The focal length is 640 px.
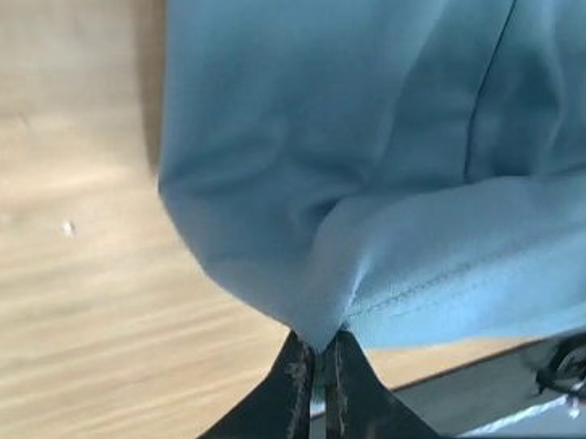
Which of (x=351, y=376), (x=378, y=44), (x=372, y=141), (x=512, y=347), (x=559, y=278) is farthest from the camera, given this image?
(x=512, y=347)

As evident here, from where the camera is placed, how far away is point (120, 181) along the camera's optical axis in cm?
21.9

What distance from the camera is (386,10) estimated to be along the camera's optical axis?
0.660 feet

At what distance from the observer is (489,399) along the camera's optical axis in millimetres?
485

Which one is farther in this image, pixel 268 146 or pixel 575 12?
pixel 575 12

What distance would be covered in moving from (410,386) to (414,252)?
0.282 m

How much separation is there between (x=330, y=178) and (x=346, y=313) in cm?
9.6

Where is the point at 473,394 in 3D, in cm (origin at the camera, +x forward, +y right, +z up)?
(46.5, 13.7, -13.3)

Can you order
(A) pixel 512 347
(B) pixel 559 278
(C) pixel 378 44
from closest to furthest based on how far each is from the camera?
1. (B) pixel 559 278
2. (C) pixel 378 44
3. (A) pixel 512 347

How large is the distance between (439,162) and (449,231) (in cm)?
8.3

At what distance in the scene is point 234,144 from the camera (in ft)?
0.695

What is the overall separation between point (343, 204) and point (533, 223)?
70mm

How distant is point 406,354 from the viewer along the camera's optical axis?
15.15 inches

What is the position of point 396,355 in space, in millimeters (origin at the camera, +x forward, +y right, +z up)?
(382, 64, -84)

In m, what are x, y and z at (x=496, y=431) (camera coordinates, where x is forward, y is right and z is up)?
(0.540, 0.180, -0.188)

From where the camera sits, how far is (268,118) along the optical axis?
0.692 feet

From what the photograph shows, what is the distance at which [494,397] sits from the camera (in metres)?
0.487

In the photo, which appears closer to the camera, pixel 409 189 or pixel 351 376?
pixel 351 376

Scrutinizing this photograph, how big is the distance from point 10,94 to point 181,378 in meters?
0.171

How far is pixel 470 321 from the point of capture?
16.9 cm

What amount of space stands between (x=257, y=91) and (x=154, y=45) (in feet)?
0.110

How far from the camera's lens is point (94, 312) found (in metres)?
0.258

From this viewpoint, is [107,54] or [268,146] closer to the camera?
[107,54]
